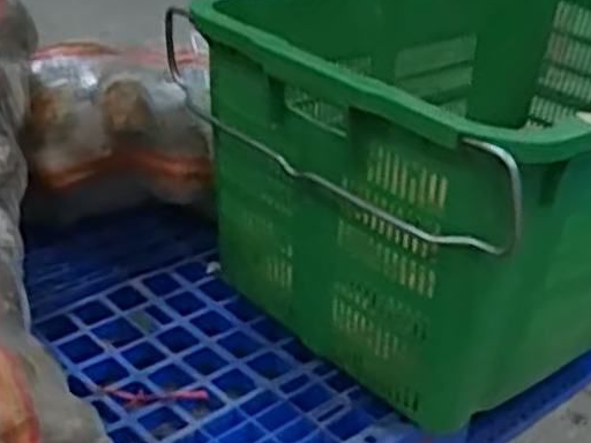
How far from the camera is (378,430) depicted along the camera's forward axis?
943mm

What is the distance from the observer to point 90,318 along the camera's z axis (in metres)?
1.117

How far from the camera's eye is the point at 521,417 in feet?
3.886

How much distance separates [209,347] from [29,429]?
0.348 meters

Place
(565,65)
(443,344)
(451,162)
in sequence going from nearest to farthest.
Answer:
1. (451,162)
2. (443,344)
3. (565,65)

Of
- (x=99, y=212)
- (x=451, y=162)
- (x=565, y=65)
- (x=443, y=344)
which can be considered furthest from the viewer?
(x=565, y=65)

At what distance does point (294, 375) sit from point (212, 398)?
10.1 cm

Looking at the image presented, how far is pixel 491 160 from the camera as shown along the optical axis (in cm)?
72.6

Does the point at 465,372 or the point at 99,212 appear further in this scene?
the point at 99,212

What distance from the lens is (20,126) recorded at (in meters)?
1.100

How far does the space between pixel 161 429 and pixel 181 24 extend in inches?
23.44

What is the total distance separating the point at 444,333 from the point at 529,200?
0.574 feet

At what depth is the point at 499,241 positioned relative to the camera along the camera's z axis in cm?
76.3

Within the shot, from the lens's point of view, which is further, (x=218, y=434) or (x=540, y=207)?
(x=218, y=434)

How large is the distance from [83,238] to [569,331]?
0.663m

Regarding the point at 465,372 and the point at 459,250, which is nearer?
the point at 459,250

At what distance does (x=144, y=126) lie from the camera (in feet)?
3.899

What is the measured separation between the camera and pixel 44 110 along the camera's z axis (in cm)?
118.1

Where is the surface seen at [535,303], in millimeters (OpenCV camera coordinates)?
(236, 81, 875)

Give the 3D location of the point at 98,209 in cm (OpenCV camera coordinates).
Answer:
(-26.4, -1.6, 122.0)

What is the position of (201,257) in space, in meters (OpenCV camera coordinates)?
(-0.127, 0.050, 1.223)

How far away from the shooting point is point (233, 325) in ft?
3.680

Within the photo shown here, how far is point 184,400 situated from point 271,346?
0.471ft
